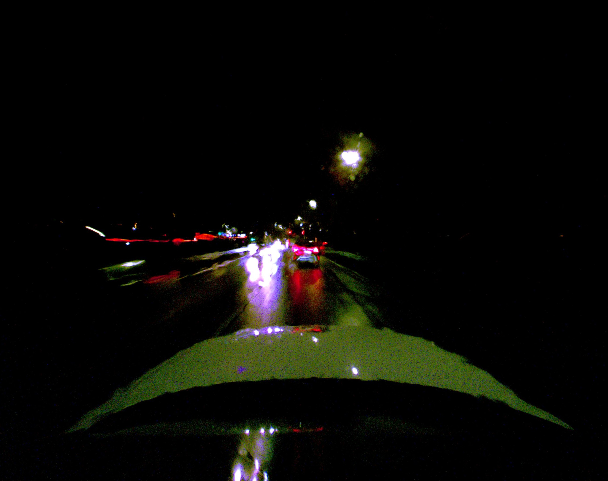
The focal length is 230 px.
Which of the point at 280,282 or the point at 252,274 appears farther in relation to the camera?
the point at 252,274

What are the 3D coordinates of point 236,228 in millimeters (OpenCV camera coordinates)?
(-8018, -1135, 25551)

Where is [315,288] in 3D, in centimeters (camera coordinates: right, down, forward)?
(23, 154, 719)

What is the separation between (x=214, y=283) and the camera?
8.24m

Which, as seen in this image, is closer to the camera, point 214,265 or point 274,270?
point 274,270

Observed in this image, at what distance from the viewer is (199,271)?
11577mm

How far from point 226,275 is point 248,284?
8.25 feet

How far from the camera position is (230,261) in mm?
17548

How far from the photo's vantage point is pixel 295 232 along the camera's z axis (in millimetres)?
33907

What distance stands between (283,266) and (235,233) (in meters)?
14.2

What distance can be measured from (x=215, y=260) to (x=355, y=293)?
13.7 metres

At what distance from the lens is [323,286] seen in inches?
291

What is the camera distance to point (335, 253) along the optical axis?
25367 mm

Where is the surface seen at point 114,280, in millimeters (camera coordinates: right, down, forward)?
(-2881, 607, 3387)

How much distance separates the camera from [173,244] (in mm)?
18100

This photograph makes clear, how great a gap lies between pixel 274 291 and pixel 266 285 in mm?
1136

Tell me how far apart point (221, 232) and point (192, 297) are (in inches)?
1539

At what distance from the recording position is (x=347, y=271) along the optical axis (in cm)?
1094

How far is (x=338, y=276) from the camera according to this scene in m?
9.50

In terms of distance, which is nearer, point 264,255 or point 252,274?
point 252,274

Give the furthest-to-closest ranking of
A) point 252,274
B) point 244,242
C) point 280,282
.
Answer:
1. point 244,242
2. point 252,274
3. point 280,282

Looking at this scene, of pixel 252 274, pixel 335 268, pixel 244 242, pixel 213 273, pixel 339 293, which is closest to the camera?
pixel 339 293

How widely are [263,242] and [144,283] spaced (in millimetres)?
17539
